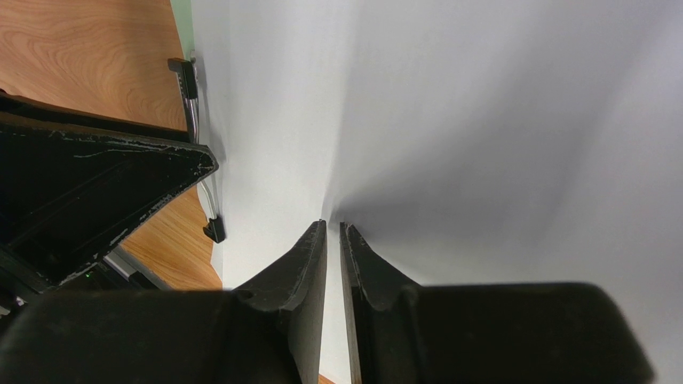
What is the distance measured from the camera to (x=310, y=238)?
120mm

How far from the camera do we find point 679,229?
0.09 m

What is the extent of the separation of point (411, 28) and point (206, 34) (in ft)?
0.31

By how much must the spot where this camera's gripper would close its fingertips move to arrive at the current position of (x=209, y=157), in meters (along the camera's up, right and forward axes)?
(0.033, -0.060, 0.013)

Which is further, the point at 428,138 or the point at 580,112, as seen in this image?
the point at 428,138

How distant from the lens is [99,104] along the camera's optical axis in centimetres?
24.0

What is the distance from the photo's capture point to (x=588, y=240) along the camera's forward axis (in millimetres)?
97

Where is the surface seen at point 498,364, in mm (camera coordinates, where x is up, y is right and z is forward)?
(-15, 14, 29)

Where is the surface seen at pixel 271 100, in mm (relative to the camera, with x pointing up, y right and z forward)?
(38, -27, 143)

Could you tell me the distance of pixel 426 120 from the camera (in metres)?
0.11

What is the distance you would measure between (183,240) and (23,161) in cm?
13.9

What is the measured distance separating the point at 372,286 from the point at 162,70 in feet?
0.56

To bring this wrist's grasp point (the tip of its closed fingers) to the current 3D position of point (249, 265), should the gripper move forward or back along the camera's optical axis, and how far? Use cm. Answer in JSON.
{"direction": "forward", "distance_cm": 5.1}

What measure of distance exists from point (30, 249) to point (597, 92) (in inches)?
7.31

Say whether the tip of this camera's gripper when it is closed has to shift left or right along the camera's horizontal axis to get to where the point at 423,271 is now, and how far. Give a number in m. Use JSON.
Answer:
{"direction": "right", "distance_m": 0.034}

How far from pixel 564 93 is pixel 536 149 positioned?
0.02 metres

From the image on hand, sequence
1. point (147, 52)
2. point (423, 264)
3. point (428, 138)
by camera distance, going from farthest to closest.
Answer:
point (147, 52) > point (423, 264) > point (428, 138)

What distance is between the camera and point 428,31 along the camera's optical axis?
0.10 metres

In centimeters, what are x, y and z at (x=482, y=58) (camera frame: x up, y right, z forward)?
(3.7, 4.0, 9.4)

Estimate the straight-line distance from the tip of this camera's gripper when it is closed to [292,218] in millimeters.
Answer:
25

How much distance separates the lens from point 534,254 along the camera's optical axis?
4.22 inches

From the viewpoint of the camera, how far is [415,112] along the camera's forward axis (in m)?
0.11

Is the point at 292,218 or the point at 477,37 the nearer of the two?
the point at 477,37

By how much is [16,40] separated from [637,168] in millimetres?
398

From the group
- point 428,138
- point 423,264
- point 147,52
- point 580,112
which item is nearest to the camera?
point 580,112

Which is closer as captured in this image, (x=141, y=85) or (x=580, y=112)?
(x=580, y=112)

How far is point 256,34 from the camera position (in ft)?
0.44
